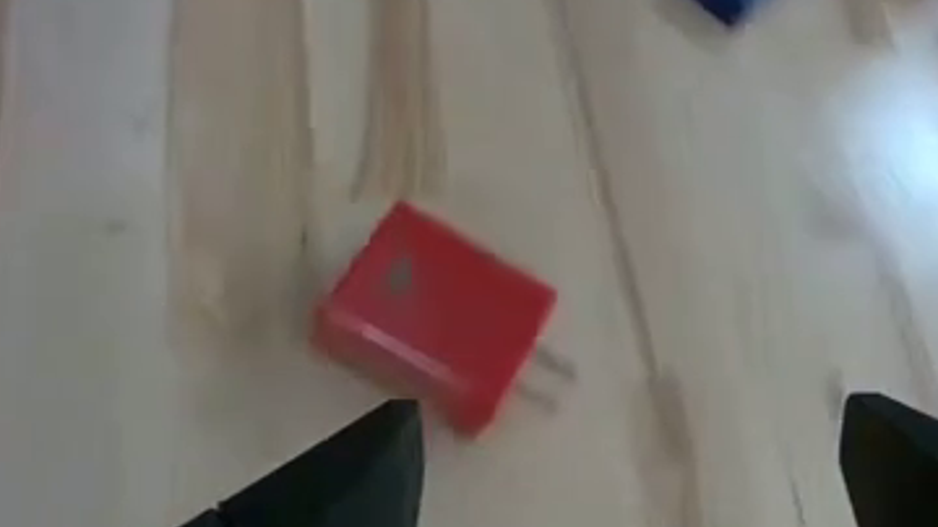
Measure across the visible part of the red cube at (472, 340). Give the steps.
True size ≈ 7.4 cm
Edge pixels: (350, 267), (558, 391)
Size in pixels = √((558 - 350)² + (391 - 267)²) = 242 px
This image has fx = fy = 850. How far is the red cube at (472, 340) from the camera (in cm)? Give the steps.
Distance = focal length · true size / size in pixels = 850 · 7.4 / 242 = 26.0 cm
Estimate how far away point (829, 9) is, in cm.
38.6
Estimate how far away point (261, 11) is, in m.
0.285
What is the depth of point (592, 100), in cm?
31.8
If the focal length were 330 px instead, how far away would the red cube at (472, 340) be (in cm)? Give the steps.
Distance = focal length · true size / size in pixels = 330 · 7.4 / 242 = 10.1 cm
